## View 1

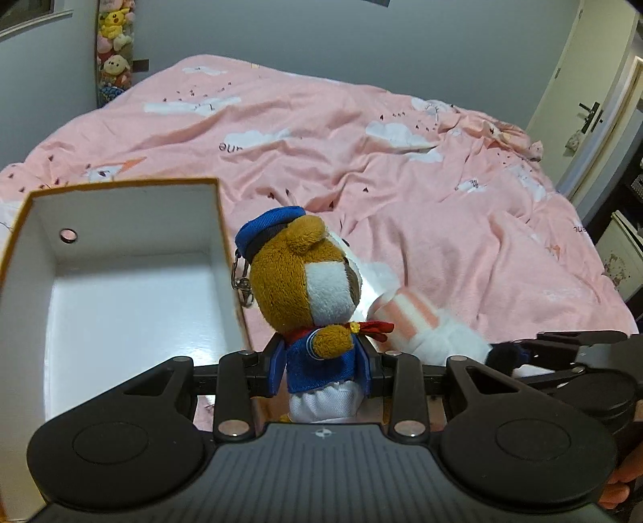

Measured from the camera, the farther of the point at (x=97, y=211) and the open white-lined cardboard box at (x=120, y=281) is the open white-lined cardboard box at (x=120, y=281).
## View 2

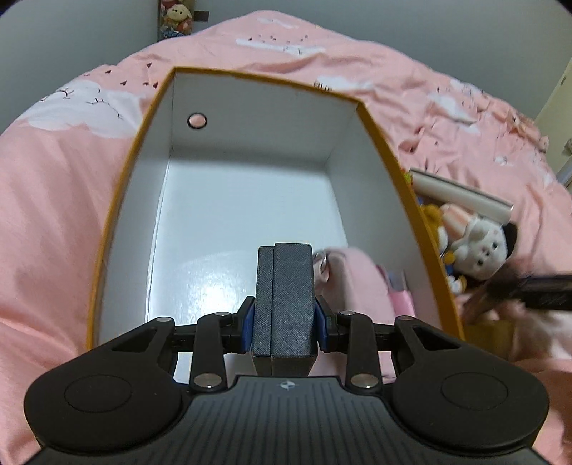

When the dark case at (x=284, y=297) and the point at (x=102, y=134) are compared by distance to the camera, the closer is the dark case at (x=284, y=297).
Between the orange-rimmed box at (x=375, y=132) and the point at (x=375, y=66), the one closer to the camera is the orange-rimmed box at (x=375, y=132).
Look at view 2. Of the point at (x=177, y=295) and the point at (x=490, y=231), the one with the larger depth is the point at (x=490, y=231).
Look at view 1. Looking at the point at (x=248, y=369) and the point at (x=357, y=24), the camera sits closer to the point at (x=248, y=369).
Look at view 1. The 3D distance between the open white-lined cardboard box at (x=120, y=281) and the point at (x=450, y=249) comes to 39.0 centimeters.
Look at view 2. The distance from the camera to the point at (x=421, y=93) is 54.5 centimeters.
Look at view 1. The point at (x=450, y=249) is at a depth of 33.1 centimeters.
